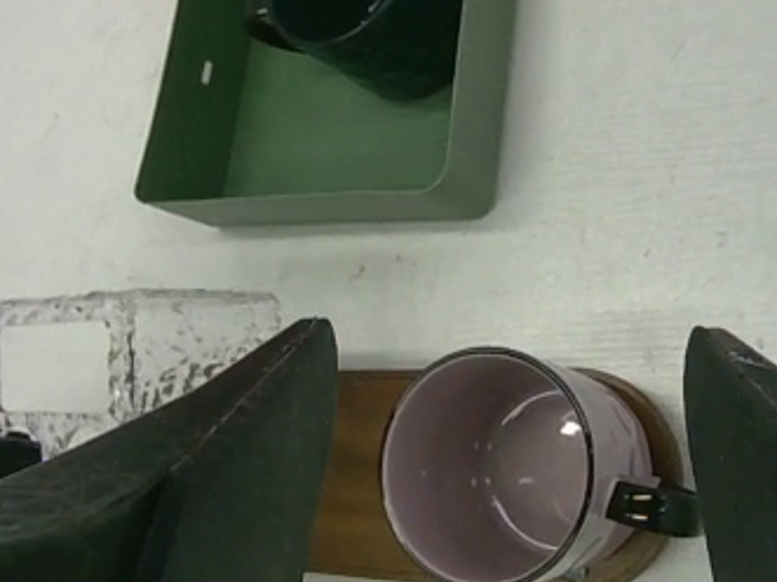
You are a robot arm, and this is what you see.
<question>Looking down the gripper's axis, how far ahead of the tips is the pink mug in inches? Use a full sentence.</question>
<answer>For the fingertips to be even with the pink mug, the arm must advance 4.4 inches.</answer>
